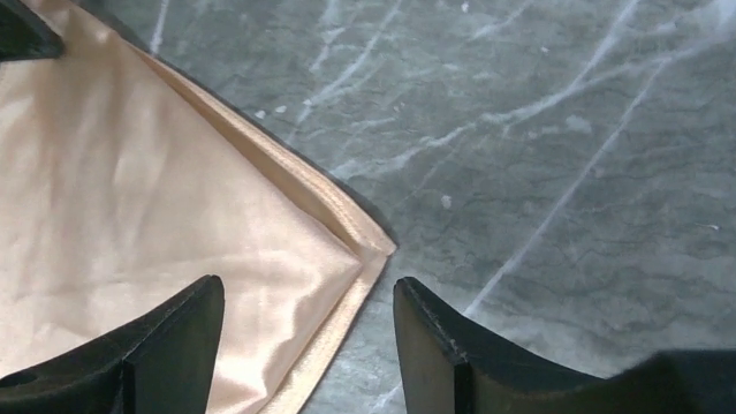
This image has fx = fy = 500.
Operator: Current distance from fingertips to the cloth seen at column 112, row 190 in cm? Round it.
Robot: Estimated at 16 cm.
